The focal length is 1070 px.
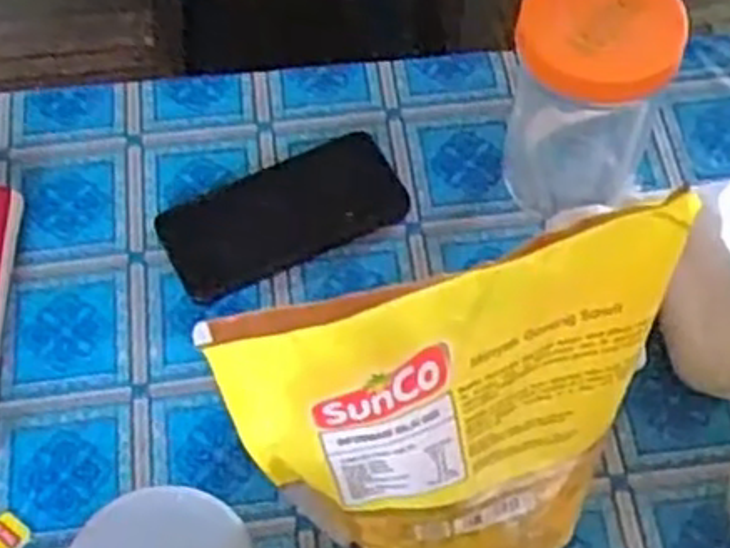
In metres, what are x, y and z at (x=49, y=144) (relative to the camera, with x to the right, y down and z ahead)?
(-0.222, -0.091, 0.758)

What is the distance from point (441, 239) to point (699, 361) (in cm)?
19.0

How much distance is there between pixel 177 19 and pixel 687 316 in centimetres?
78.2

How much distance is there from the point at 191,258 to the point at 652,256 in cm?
37.2

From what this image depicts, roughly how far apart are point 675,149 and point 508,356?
374 millimetres

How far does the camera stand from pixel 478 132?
2.505 ft

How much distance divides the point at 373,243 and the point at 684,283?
204 millimetres

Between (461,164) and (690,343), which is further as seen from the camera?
(461,164)

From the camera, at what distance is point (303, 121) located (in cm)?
77.2

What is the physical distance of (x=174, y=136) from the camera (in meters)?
0.762

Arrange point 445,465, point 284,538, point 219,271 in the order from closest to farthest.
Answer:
point 445,465
point 284,538
point 219,271

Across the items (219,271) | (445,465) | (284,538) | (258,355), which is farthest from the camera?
(219,271)

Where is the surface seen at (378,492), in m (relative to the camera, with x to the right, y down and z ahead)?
(0.006, 0.098, 0.480)

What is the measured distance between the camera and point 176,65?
1235 millimetres

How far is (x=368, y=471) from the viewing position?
466mm

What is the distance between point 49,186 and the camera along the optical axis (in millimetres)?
742

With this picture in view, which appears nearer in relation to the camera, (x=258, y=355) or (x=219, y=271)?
(x=258, y=355)

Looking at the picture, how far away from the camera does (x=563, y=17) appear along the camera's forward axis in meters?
0.623

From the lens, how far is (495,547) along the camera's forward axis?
22.06 inches

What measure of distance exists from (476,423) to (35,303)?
1.150 ft

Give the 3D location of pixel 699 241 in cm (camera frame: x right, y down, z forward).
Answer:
(20.7, -2.0, 66.0)

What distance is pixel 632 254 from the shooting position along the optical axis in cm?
42.5
